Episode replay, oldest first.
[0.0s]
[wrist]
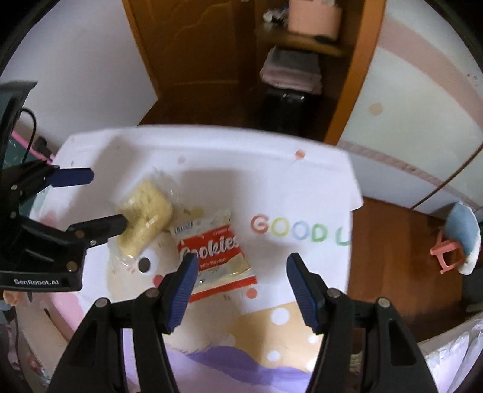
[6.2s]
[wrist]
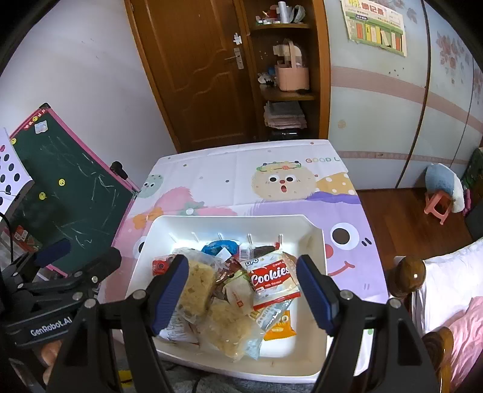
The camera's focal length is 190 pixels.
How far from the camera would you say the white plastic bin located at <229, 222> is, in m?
0.335
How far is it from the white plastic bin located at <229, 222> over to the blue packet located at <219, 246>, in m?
0.050
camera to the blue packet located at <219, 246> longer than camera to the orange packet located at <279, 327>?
Yep.
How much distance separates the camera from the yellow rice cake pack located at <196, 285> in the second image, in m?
0.249
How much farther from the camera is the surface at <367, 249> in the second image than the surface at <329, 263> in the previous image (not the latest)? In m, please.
0.141
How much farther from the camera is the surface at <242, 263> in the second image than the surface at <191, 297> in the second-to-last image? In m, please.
0.113
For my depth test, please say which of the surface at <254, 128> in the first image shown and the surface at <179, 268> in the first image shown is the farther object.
surface at <254, 128> in the first image shown
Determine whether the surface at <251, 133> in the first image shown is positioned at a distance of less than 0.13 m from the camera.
Nope.
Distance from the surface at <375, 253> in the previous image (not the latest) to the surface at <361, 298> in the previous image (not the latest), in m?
0.251
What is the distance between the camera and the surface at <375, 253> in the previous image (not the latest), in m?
0.790
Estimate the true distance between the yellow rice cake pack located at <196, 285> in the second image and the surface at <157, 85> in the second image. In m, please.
1.717
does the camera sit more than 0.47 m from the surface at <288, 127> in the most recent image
Yep.
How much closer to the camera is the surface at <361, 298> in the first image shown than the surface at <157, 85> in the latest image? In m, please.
0.551
